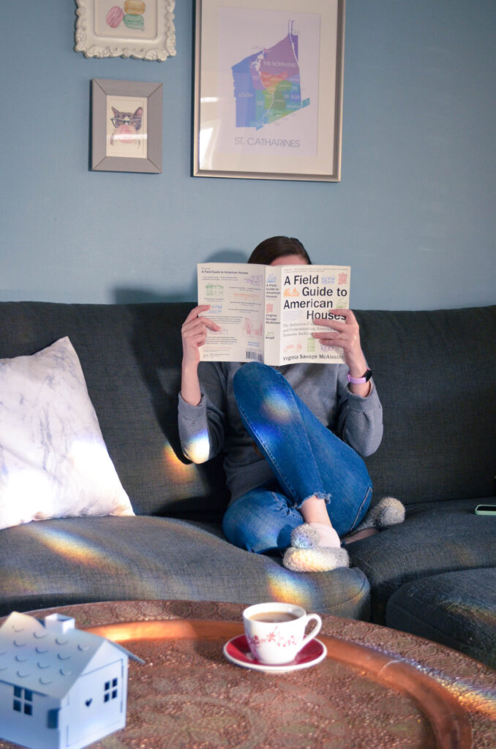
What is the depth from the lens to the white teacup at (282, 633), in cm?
87.5
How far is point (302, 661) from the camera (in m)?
0.90
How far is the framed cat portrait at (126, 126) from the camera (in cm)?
224.2
